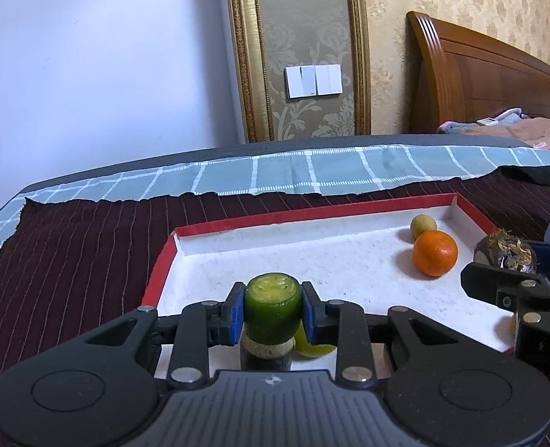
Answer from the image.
* **farther object (the spot at pixel x=170, y=37 | the spot at pixel x=345, y=181):** spot at pixel x=170, y=37
* **lens-to-spot at pixel x=149, y=194 distance (cm):** 43.6
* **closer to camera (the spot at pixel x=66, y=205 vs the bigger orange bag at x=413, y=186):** not found
